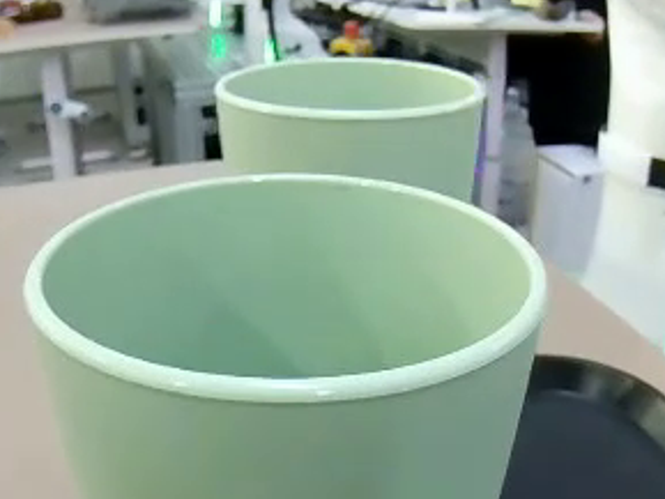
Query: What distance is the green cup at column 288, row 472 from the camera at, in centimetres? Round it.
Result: 10 centimetres
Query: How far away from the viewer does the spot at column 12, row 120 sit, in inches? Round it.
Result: 143 inches
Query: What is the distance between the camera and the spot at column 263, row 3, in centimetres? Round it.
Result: 195 centimetres
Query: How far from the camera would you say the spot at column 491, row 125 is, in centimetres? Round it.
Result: 237 centimetres
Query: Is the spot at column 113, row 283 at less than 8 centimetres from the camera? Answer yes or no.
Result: no
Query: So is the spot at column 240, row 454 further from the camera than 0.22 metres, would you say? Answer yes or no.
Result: no
